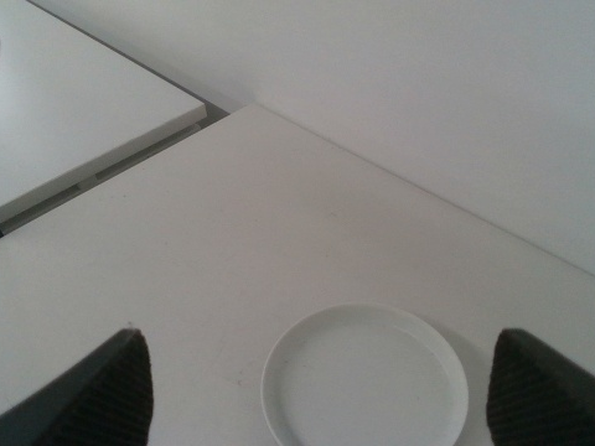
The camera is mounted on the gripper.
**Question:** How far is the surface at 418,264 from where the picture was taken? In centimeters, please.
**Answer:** The z-distance from the camera to the surface at 418,264 is 63.6 cm.

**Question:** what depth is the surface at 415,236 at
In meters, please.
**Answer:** In camera coordinates, the surface at 415,236 has a depth of 0.667 m.

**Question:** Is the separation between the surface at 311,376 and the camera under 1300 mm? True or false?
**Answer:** True

